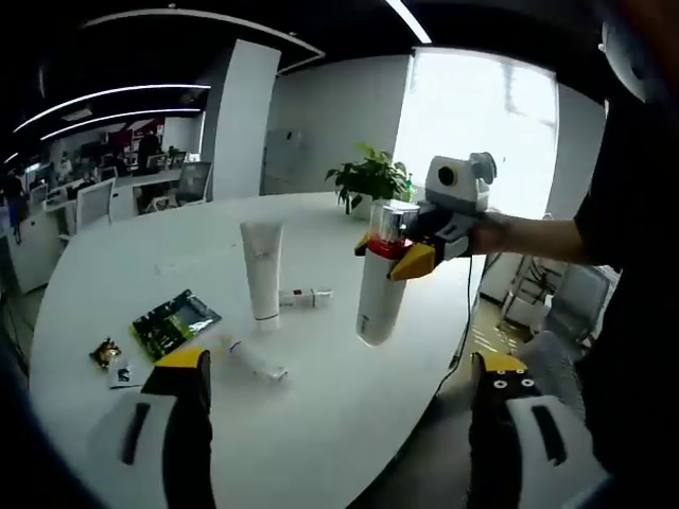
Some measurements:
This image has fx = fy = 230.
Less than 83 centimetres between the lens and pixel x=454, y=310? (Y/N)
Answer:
Y
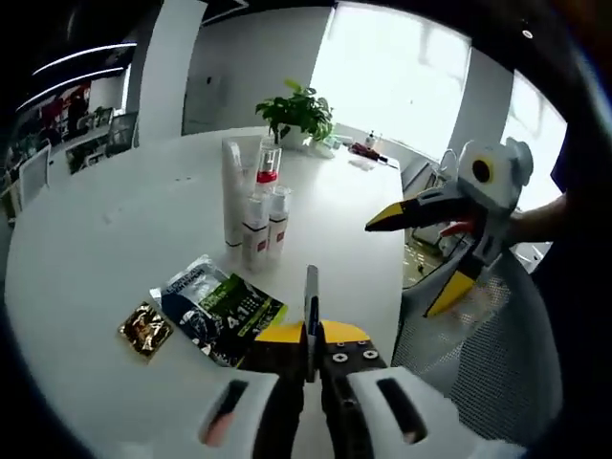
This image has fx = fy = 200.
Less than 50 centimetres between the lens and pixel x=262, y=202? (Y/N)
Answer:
Y
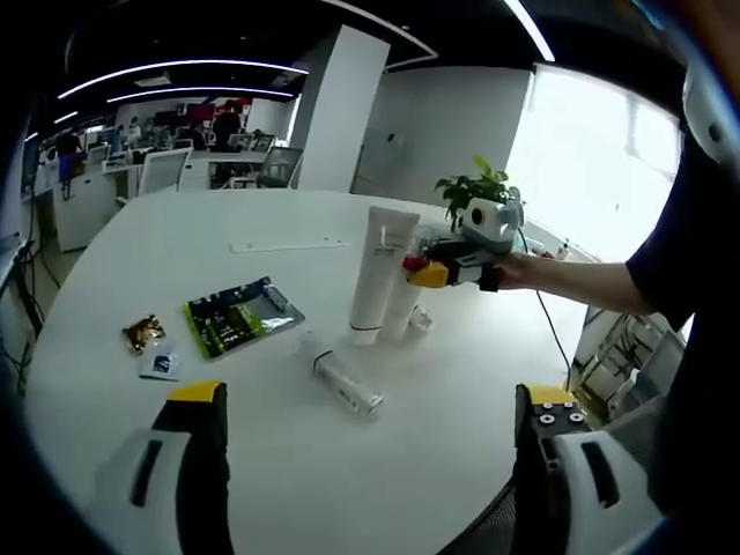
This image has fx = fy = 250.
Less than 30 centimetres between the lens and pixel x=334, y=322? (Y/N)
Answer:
N
